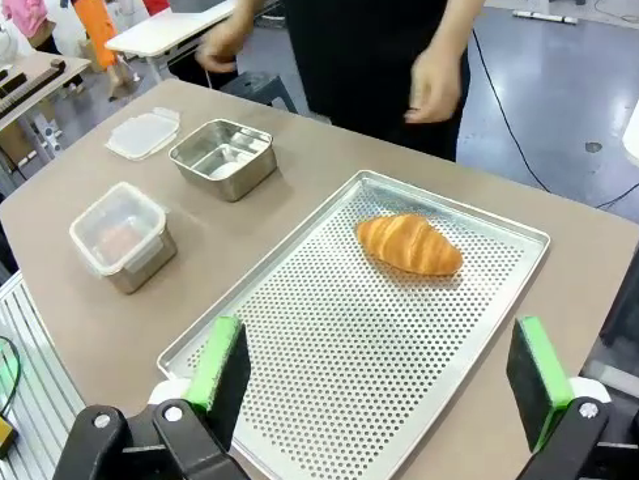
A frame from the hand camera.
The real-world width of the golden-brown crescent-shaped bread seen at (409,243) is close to 7.4 cm.
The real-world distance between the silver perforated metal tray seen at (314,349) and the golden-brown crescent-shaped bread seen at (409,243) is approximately 16.2 cm.
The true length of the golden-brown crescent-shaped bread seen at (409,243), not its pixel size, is 12.9 cm.
